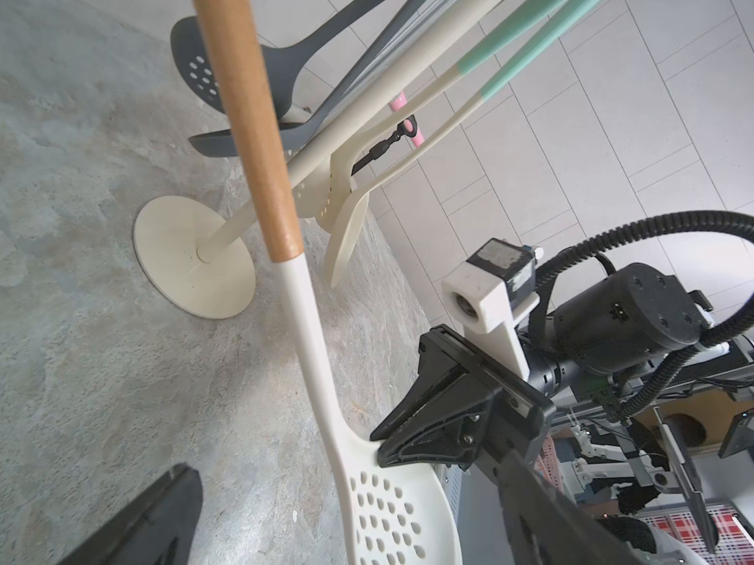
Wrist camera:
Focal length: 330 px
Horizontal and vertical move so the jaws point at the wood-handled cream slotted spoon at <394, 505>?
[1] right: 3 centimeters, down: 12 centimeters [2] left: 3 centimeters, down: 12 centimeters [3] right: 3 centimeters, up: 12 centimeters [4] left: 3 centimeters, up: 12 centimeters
1

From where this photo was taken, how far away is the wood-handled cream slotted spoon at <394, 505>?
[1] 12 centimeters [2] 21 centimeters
2

